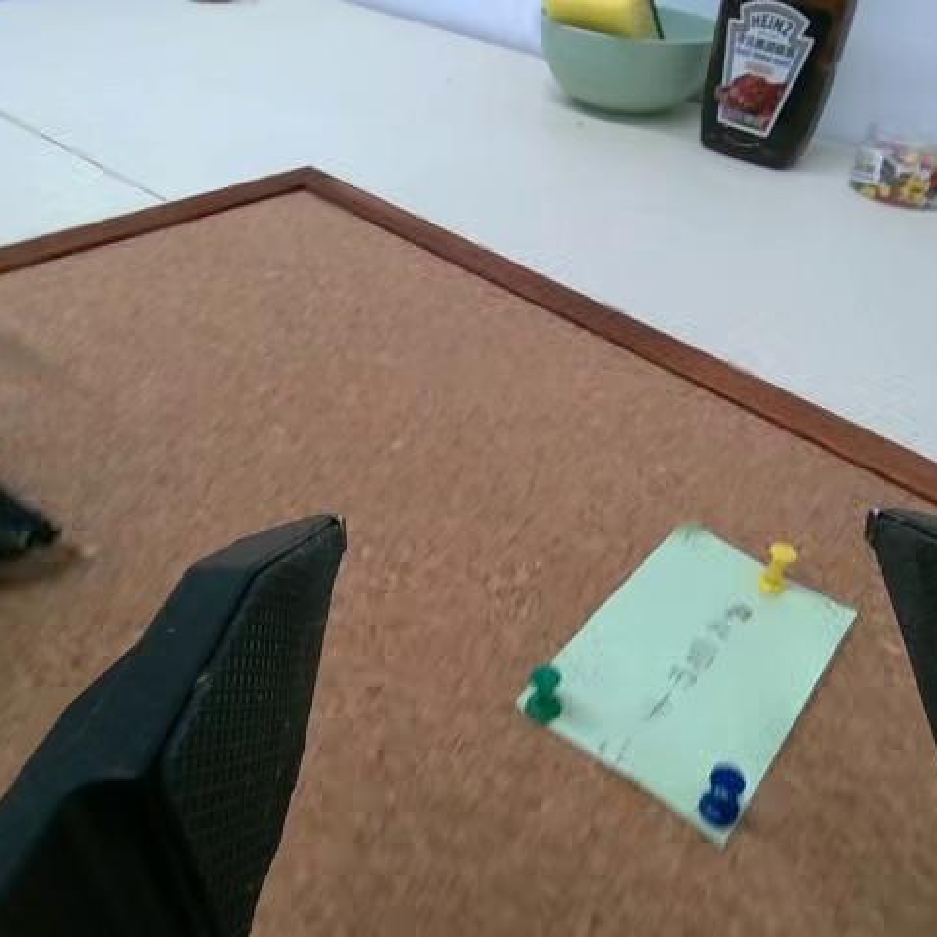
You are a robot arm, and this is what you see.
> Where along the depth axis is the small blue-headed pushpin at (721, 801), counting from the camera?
14.9 cm
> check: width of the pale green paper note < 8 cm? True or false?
true
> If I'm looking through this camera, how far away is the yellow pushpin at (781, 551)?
19.3 cm
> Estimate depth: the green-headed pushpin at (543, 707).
16.3 cm
